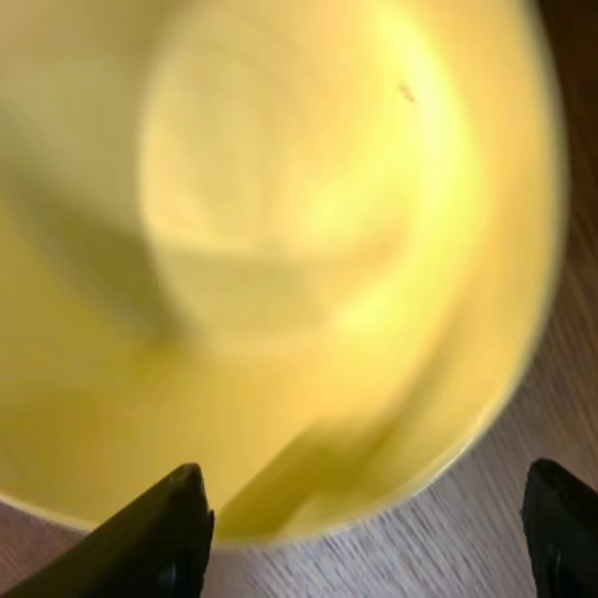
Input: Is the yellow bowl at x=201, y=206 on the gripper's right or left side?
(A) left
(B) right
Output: (A)
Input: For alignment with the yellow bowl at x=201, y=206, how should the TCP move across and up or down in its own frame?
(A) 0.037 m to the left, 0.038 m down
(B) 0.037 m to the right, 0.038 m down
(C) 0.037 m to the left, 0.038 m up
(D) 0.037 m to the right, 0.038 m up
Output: (C)
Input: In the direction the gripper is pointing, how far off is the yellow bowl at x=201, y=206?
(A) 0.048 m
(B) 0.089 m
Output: (A)
